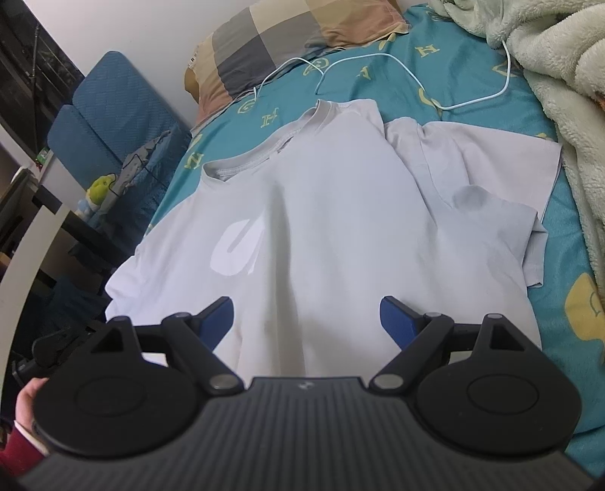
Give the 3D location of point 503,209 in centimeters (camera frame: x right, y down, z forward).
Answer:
(14.7, -1.9, 17.4)

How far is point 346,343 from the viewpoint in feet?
0.57

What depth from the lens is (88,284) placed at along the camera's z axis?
48.25 inches

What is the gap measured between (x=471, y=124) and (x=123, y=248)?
3.993ft

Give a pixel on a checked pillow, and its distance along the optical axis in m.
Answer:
(287,42), 0.669 m

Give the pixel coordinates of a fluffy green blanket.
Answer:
(560, 94)

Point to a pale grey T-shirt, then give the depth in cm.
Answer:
(333, 212), 25.7 cm

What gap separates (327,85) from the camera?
490mm

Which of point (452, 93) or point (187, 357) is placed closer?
point (187, 357)

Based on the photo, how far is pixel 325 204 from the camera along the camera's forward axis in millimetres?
267

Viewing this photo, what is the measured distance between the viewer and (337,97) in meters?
0.43

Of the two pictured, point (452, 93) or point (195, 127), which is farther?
point (195, 127)

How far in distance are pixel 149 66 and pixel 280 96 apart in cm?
84.7

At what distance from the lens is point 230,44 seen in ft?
2.38

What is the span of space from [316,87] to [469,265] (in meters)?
0.48

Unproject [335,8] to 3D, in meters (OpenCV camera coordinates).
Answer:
(0.079, -0.659, 0.612)

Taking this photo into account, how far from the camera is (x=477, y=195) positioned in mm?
193

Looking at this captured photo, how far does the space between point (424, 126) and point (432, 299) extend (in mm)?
231

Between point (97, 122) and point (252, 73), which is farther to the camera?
point (97, 122)

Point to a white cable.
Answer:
(413,76)

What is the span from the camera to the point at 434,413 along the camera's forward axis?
0.04m

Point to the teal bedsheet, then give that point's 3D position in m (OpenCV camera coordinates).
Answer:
(378, 76), at (0.126, -0.286, 0.435)
